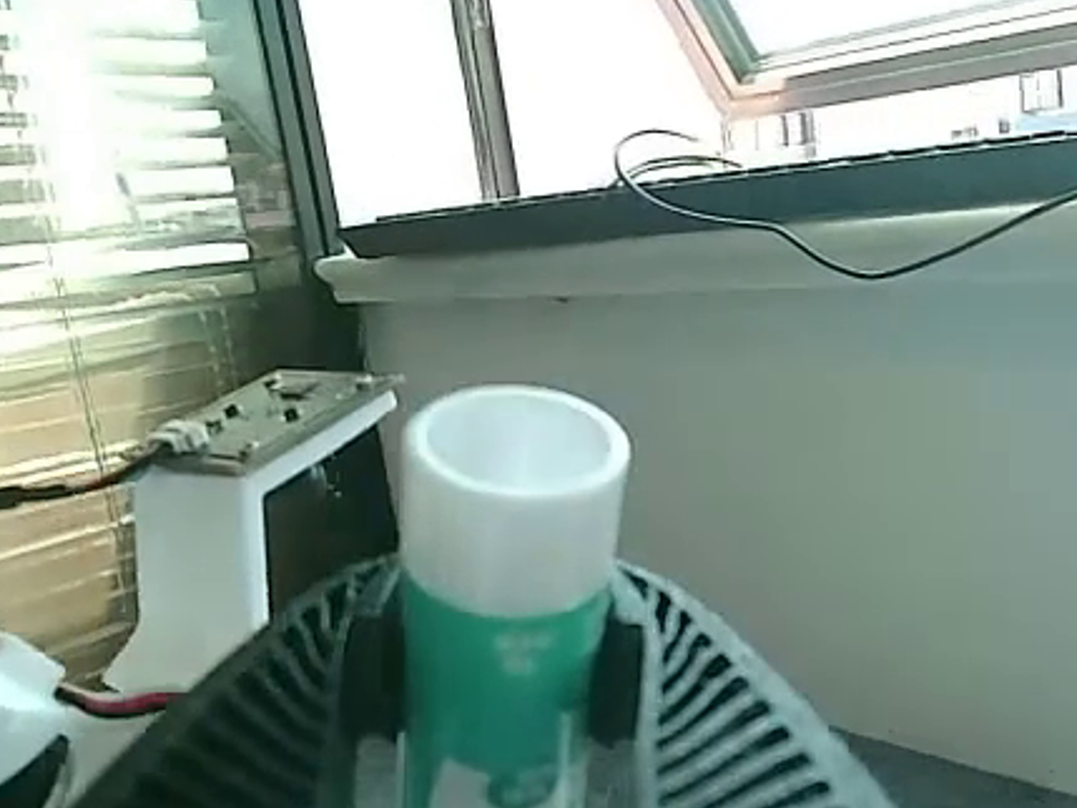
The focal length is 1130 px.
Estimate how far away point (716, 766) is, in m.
0.094
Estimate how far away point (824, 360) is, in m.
0.539
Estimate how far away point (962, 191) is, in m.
0.444
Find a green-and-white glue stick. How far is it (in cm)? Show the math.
Location: (485, 548)
Edges: (409, 679), (589, 680)
Size in pixels = √((589 - 409)² + (680 - 679)²) = 180 px
Physical size ≈ 1.8 cm
Depth = focal length · physical size / size in pixels = 1130 · 1.8 / 180 = 11.3 cm
